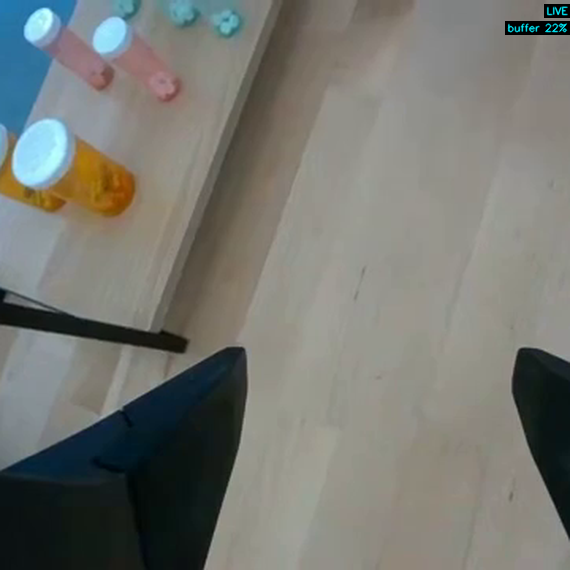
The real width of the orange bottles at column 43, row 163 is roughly 37 mm.
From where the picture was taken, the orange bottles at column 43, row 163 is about 312 mm away.
